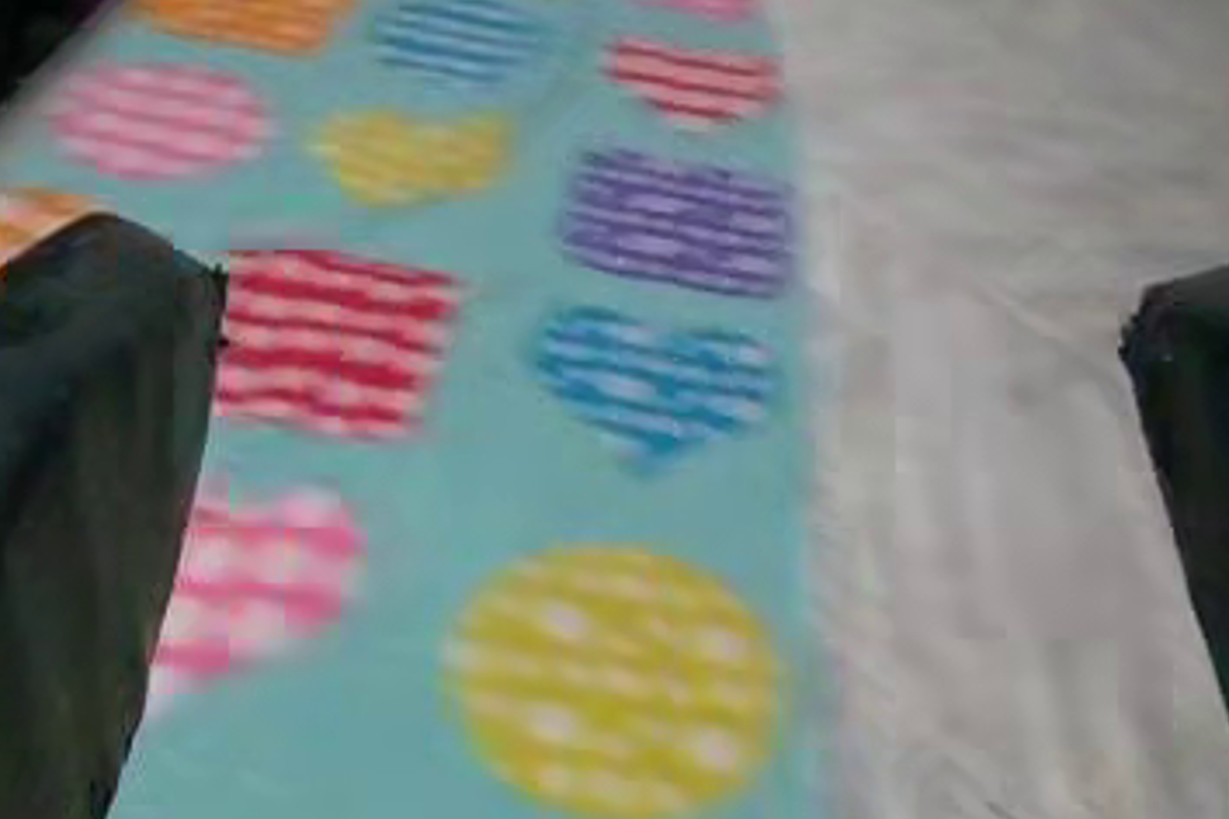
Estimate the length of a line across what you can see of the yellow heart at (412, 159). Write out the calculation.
Real span ≈ 11.0 cm
Edges: (324, 159), (508, 159)
Span in the image = 508 - 324 = 184 px
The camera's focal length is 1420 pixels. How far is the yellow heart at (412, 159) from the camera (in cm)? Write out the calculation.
Distance = focal length * real span / span in the image = 1420 * 11.0 / 184 = 84.9 cm
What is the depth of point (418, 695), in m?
0.540
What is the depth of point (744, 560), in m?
0.620
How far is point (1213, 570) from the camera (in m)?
0.094
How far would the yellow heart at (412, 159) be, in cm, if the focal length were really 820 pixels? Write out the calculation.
Distance = focal length * real span / span in the image = 820 * 11.0 / 184 = 49.0 cm
